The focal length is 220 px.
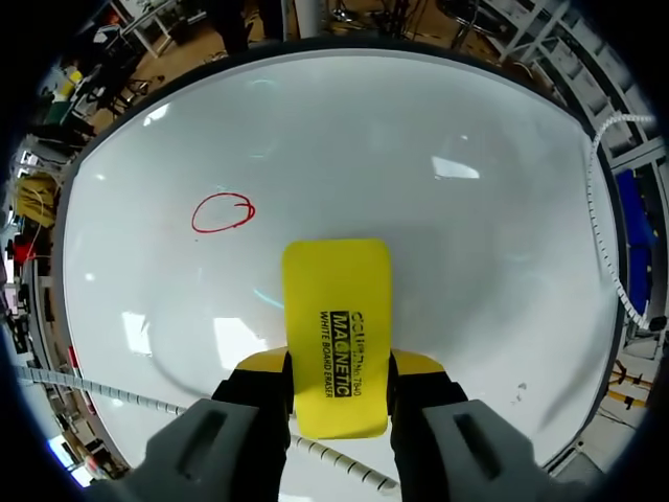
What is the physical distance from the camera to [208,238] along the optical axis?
126 millimetres

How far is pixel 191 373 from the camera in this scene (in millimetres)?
119

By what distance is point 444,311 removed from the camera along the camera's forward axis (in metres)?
0.121

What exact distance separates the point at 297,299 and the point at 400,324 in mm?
67

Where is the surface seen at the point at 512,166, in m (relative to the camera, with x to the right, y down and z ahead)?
(0.141, -0.073, 0.128)

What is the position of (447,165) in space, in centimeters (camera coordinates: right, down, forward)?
(7.3, -6.1, 12.8)

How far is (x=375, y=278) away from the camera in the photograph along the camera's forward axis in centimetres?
8.8

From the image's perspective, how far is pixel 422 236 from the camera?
125 millimetres

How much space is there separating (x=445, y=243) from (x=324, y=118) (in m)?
0.115

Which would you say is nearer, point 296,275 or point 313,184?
point 296,275

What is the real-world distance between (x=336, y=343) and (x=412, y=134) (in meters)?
0.137

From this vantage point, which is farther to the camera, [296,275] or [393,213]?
[393,213]

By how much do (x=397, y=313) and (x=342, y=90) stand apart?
0.162 m

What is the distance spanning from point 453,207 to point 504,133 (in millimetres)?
105

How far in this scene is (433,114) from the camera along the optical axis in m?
0.131

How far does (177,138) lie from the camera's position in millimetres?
133

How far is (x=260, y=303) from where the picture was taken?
123mm

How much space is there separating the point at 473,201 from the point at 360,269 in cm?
9.9

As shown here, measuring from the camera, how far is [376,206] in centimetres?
12.6

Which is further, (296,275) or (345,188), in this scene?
(345,188)

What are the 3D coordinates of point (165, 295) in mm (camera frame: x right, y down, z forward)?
(-128, 29, 124)
